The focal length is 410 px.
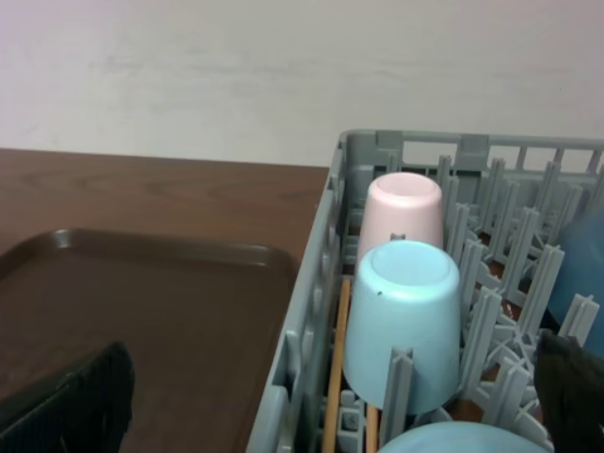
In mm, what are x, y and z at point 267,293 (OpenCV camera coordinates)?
(-31, 62, 377)

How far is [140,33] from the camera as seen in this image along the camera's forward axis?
1.909ft

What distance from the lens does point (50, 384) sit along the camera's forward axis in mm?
76

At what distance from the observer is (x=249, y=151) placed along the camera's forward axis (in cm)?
63.9

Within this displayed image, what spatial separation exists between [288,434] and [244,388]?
121 mm

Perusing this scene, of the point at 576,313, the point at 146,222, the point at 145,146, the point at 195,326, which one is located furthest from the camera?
the point at 145,146

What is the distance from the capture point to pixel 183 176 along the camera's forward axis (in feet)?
1.990

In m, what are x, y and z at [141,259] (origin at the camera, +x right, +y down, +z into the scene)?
(-0.164, 0.034, 0.427)

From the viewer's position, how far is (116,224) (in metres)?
0.493

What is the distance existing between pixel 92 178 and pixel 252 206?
26.1 cm

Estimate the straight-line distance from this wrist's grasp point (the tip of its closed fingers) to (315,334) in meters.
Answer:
0.144

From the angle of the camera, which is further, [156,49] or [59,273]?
[156,49]

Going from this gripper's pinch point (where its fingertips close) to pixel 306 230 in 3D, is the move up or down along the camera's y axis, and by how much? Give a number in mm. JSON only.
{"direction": "up", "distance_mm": 29}

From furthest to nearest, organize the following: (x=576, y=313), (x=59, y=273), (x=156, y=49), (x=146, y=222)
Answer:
(x=156, y=49), (x=146, y=222), (x=59, y=273), (x=576, y=313)

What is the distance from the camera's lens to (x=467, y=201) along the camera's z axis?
45.8cm

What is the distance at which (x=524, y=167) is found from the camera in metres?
0.488

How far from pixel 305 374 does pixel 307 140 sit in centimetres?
45.0

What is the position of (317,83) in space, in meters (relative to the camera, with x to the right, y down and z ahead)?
(0.023, -0.198, 0.565)

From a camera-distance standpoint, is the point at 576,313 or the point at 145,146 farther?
the point at 145,146

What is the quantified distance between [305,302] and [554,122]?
0.489 m

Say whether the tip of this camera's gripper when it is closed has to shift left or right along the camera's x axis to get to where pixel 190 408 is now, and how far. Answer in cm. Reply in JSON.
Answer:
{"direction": "left", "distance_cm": 7.9}

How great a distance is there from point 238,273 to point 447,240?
202 mm

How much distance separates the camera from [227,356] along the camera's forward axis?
0.315 meters

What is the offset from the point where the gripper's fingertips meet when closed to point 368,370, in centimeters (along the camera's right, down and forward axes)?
(3.4, 5.0, 14.4)

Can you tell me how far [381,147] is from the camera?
1.513 ft

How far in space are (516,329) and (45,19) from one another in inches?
28.12
